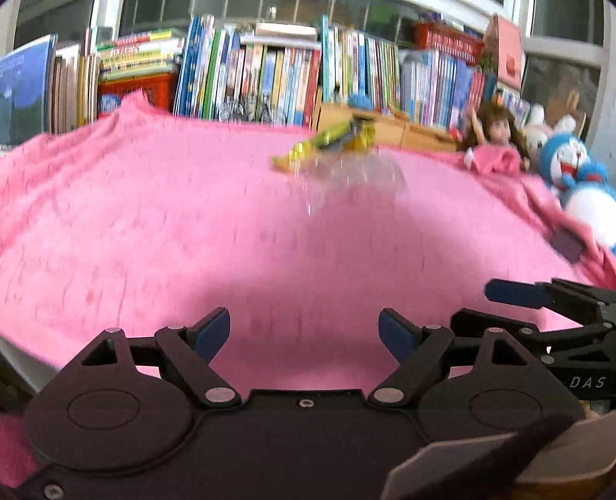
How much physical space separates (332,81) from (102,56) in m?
0.627

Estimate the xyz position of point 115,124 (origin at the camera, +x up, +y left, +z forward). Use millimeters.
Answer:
(250, 402, 472)

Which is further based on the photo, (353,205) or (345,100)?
(345,100)

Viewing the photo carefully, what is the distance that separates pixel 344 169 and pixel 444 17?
67.7 centimetres

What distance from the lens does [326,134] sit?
359 millimetres

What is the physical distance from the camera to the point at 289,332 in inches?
7.55

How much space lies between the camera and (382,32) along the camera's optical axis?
2.550 ft

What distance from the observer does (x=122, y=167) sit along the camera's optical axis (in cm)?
36.5

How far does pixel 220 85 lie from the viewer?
0.624 meters

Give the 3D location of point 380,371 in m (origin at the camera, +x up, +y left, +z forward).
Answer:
(-0.088, -0.051, 0.179)

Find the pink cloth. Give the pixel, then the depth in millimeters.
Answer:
(173,231), 259 millimeters

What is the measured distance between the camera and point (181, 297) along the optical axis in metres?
0.196

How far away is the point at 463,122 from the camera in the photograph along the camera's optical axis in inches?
28.02

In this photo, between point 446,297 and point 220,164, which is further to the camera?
point 220,164

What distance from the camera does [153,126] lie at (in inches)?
21.63

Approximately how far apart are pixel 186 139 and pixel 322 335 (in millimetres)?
477

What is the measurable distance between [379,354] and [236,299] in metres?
0.111

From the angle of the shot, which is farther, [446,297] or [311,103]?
[311,103]
